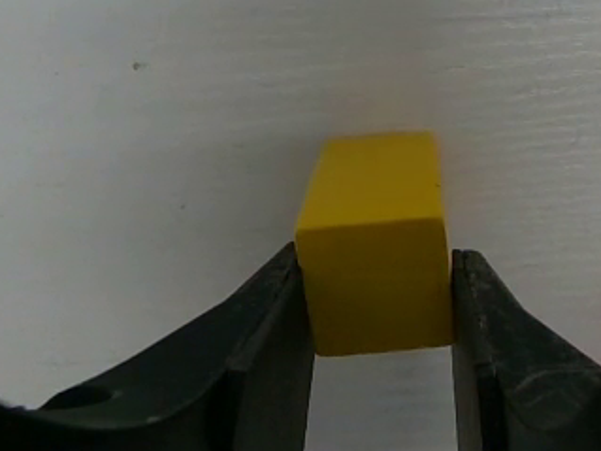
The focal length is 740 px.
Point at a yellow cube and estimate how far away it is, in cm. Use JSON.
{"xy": [373, 257], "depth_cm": 12.1}
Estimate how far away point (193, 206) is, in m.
0.171
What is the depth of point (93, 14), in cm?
15.5
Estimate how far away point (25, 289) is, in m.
0.177
